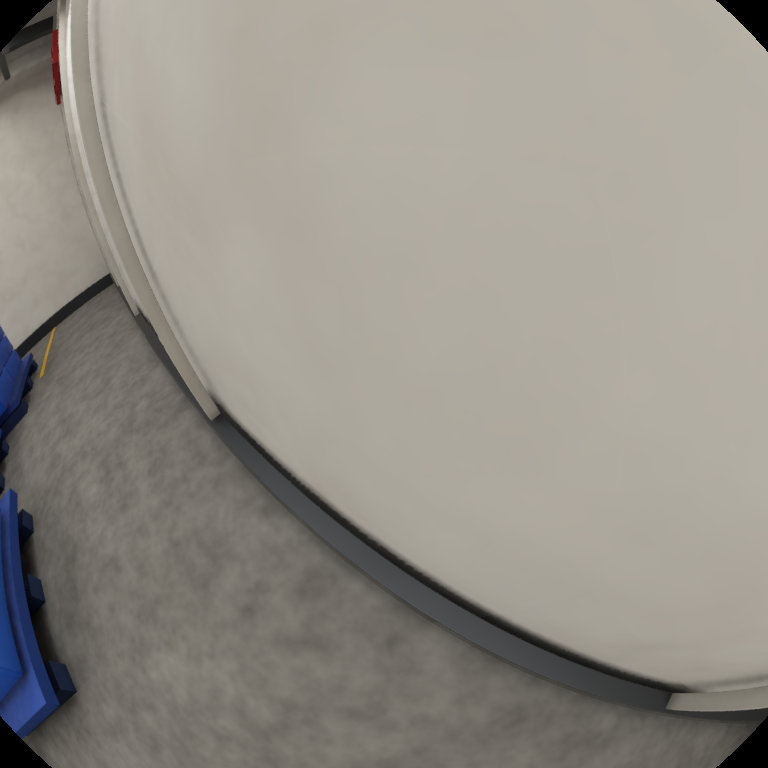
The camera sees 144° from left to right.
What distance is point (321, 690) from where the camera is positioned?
0.453m

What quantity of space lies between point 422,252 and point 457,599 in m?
0.680

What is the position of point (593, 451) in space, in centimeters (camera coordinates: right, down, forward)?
(9.8, 3.2, 11.8)

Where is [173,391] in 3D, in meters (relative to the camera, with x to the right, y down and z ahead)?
(-1.026, 0.037, 1.248)

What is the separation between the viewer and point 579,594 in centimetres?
20.4

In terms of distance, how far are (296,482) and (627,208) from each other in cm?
84.8

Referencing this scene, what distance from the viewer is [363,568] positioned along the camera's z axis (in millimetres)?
541

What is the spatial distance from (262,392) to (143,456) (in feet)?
3.409

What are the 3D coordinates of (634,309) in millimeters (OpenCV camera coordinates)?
(82, -24, 74)

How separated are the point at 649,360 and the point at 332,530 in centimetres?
65.1

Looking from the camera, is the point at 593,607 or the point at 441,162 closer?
the point at 441,162

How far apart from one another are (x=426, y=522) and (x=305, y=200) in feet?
1.053

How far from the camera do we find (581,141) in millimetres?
54

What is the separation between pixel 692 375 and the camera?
6.8 cm

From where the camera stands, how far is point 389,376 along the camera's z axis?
0.189m

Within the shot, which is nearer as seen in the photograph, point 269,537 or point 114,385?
point 269,537

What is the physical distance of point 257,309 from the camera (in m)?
0.258

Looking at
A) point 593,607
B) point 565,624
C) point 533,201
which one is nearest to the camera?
point 533,201

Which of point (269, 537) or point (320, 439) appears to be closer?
point (320, 439)

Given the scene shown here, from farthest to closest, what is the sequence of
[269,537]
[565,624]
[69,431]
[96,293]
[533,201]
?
[96,293]
[69,431]
[269,537]
[565,624]
[533,201]

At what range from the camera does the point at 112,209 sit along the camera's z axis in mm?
394

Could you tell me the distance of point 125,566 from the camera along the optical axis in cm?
64.1

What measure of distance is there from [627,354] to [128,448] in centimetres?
156.2
